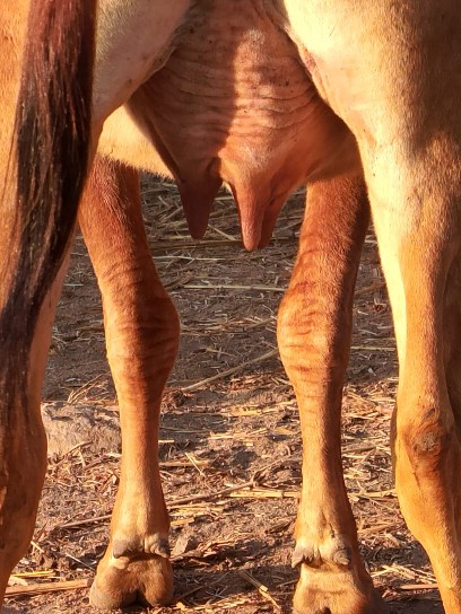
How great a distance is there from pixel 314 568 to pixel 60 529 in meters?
0.86

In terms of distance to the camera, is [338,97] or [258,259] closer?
[338,97]

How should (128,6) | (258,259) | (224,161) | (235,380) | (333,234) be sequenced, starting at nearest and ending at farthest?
1. (128,6)
2. (224,161)
3. (333,234)
4. (235,380)
5. (258,259)

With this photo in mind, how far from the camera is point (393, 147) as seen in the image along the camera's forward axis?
2.41 m

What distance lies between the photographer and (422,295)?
2496 mm

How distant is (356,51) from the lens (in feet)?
7.68

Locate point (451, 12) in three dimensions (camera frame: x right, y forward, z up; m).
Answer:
(0.38, 2.35, 0.51)

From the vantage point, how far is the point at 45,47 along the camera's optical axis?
7.74ft

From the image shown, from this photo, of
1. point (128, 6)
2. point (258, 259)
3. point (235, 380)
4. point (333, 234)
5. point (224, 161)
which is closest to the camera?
point (128, 6)

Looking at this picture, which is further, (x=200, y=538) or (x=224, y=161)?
(x=200, y=538)

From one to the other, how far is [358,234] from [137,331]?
65cm

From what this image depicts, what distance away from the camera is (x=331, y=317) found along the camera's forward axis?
3.57 m

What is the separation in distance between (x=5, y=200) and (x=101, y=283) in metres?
1.20

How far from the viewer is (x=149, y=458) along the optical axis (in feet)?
12.0

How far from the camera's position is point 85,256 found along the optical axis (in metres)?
6.52

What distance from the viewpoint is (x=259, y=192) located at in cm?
281

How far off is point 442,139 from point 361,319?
10.6ft

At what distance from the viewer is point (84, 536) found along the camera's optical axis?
12.9ft

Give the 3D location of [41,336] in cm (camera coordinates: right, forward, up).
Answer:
(-34, 243, -5)

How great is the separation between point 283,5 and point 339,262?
4.17 ft

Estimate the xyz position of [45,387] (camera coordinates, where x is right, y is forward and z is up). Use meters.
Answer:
(-0.69, 5.05, -0.30)

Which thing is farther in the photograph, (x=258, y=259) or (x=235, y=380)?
(x=258, y=259)

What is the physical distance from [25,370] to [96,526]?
1672 millimetres
